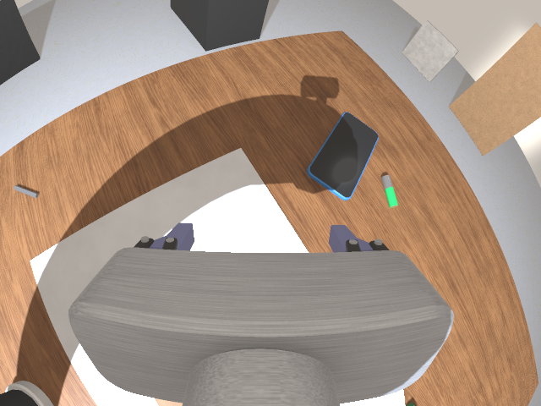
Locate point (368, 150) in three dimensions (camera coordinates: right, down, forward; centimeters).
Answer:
(15.6, -8.4, 38.3)

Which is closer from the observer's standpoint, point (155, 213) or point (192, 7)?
point (155, 213)

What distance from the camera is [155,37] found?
1.625 metres

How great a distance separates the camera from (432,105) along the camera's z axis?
6.791 feet

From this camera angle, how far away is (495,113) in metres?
1.711

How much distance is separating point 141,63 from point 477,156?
3.145m

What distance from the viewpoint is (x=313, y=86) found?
418 millimetres

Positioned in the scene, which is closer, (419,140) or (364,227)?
(364,227)

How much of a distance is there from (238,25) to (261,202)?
183.0 cm

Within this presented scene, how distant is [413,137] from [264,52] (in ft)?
1.086

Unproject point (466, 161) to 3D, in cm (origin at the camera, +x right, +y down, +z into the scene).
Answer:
(185.6, -39.7, 191.9)

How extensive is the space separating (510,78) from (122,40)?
3.405m

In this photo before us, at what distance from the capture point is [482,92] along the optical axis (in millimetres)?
1739

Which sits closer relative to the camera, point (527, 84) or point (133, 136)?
point (133, 136)

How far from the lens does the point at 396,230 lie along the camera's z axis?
35.5cm

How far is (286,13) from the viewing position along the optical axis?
81.85 inches

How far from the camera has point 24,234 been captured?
0.770 feet
